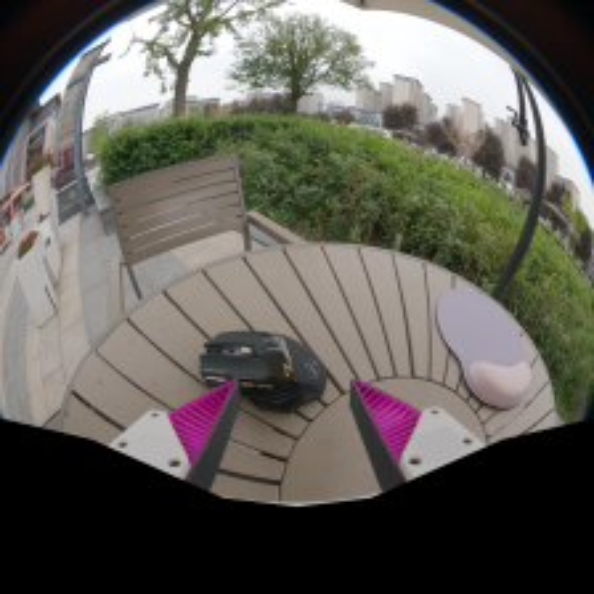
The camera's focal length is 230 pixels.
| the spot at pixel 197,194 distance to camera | 0.69 m |
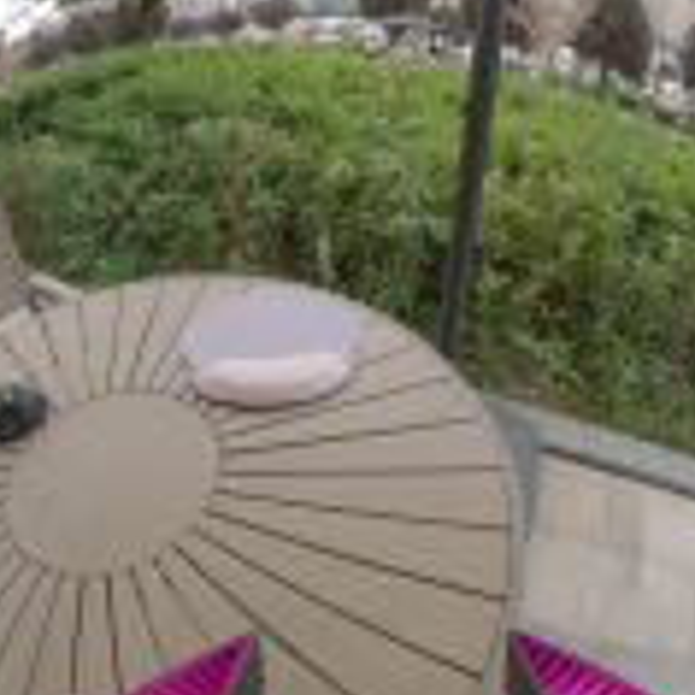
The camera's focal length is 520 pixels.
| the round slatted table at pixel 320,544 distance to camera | 0.41 m |
